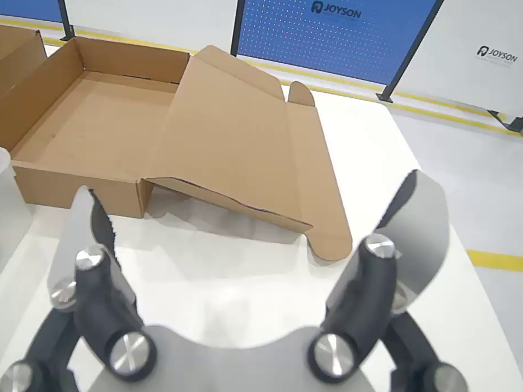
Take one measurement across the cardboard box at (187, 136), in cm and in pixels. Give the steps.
Physical size ≈ 47.7 cm
Endpoints: (0, 101), (331, 164)
Size in pixels = √((331 − 0)² + (164 − 101)²) = 337 px
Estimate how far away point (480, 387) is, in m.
0.239
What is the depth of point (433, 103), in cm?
246.9
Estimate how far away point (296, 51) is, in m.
2.293
